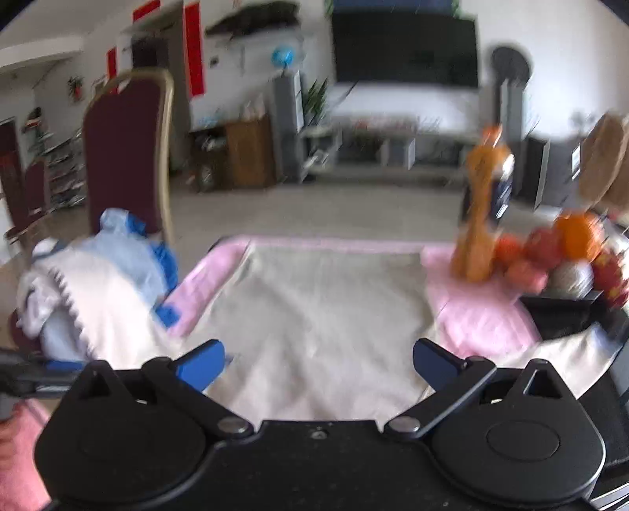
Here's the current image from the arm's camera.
How far apart, point to point, are the fruit bowl located at column 559, row 255 and the spot at pixel column 521, row 466? Tell me briefly.

Looks like 58 cm.

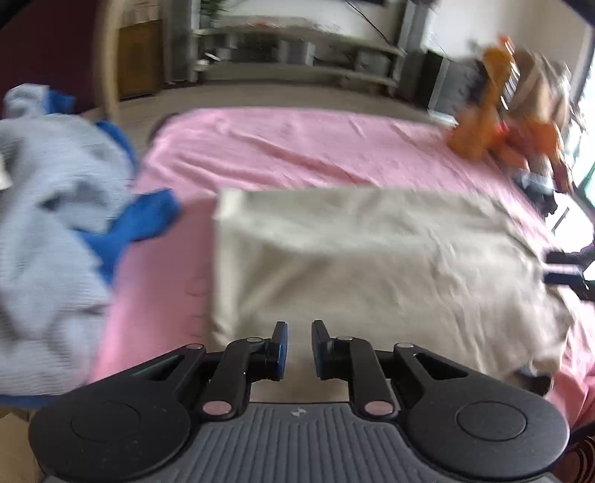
How far apart, point to point, are the pink sheet located at column 297, row 148 and the beige garment located at column 371, row 253? Tell me briefly.

Looks like 23 cm.

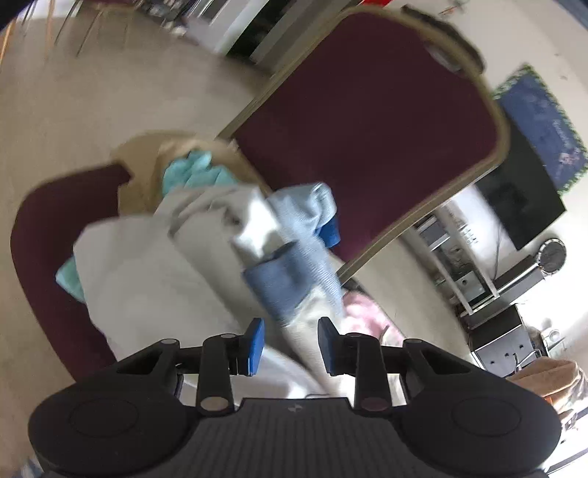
How far apart, point to point, are the dark red chair located at column 368, row 121 and the spot at pixel column 280, row 183? Tell me briefly.

Looks like 19 cm.

